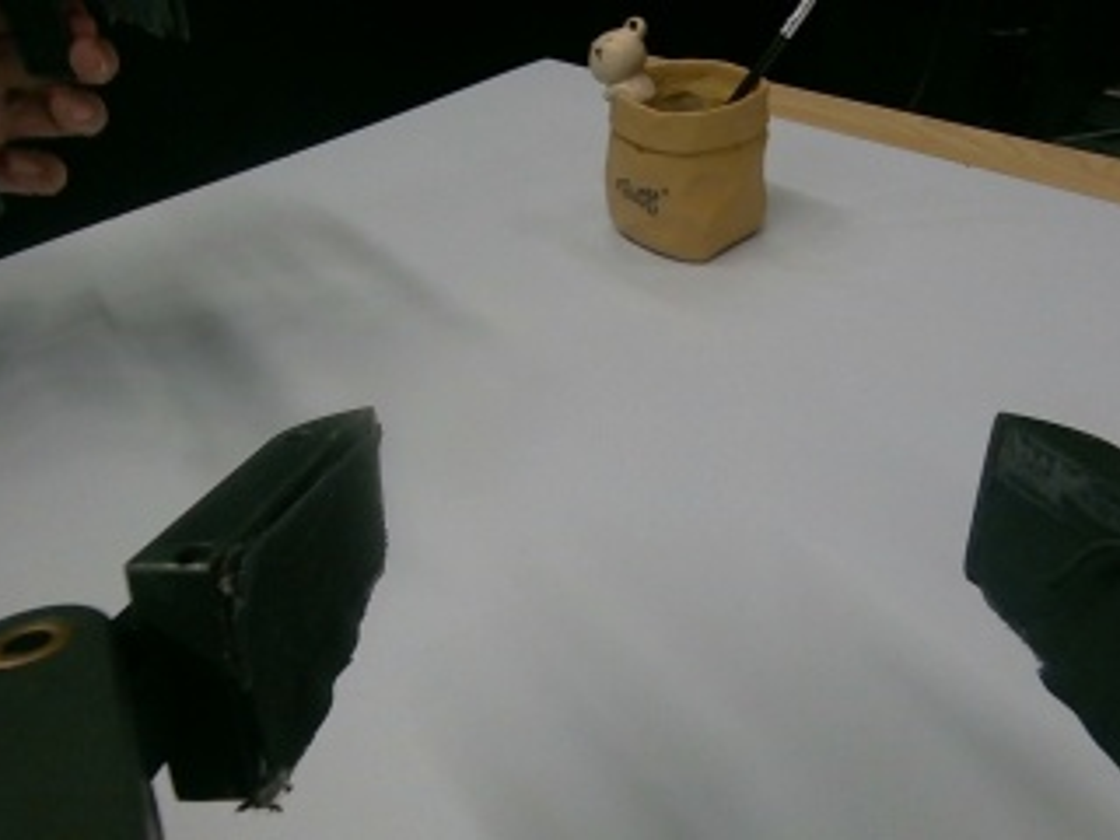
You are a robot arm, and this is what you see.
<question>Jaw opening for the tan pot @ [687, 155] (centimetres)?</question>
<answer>7.6 cm</answer>
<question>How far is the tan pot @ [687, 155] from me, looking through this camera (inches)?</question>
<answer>13.7 in</answer>
